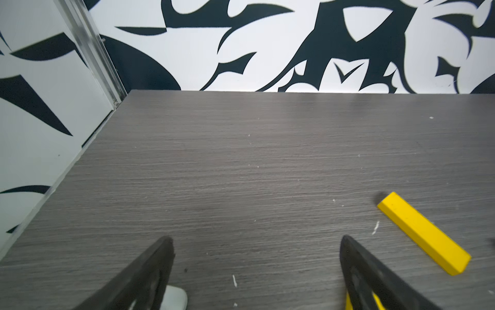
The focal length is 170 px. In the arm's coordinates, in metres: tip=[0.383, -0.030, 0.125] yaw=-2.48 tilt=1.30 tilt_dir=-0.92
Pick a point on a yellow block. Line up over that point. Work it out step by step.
Yellow block: at (422, 234)
Where the gripper would land: (246, 293)
Error right in the picture ≈ 0.209 m
Error up in the picture ≈ 0.052 m
Picture right, in the arm's axes = (cos(yaw), sin(yaw)) = (cos(-2.48), sin(-2.48)) = (-0.789, -0.614)
Picture up, in the arm's axes = (-sin(yaw), cos(yaw)) = (0.614, -0.789)
Move = error right × picture right + error up × picture up = 0.209 × (-0.789, -0.614) + 0.052 × (0.614, -0.789) = (-0.133, -0.169) m
Goal = tip + move = (0.383, -0.030) + (-0.133, -0.169) = (0.250, -0.199) m
Length of the move = √((-0.133)² + (-0.169)²) = 0.215 m
Lined up already (within 0.02 m)? 0.215 ≥ 0.02, so no
